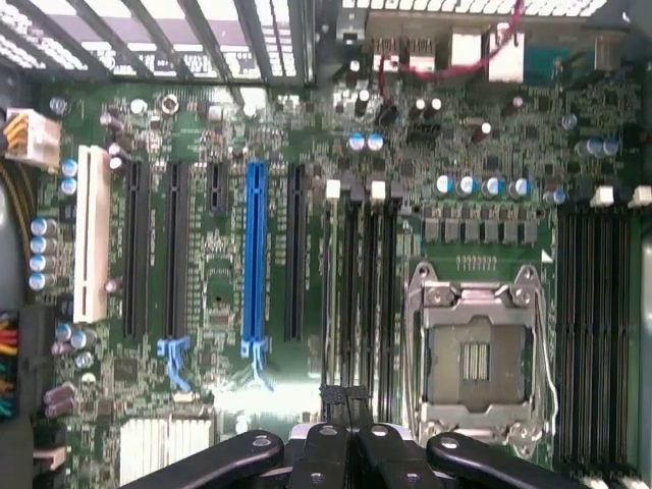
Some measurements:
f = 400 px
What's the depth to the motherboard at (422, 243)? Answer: 21.4cm
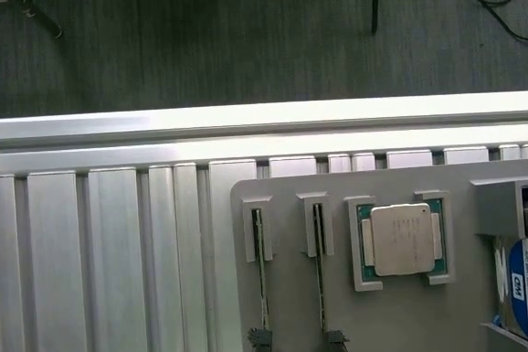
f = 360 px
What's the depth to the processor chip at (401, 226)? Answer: 22.1cm
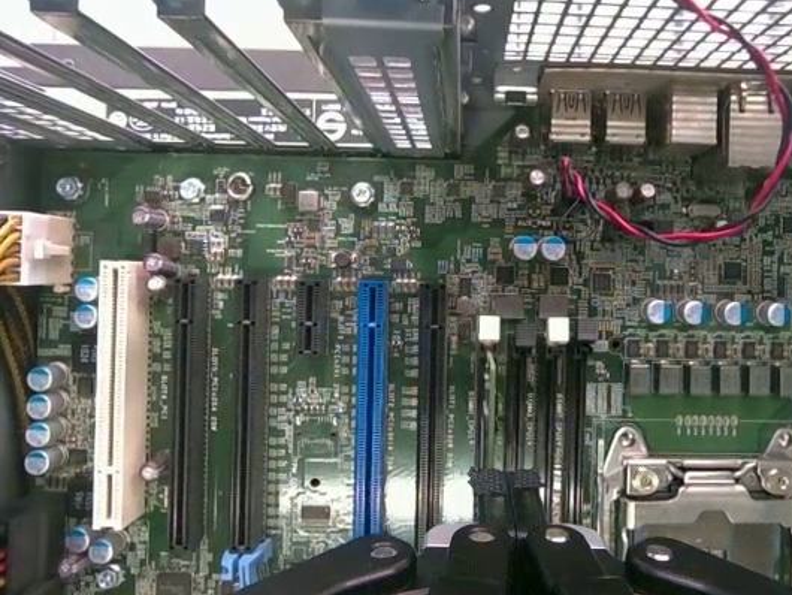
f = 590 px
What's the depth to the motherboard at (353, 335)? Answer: 20.4cm
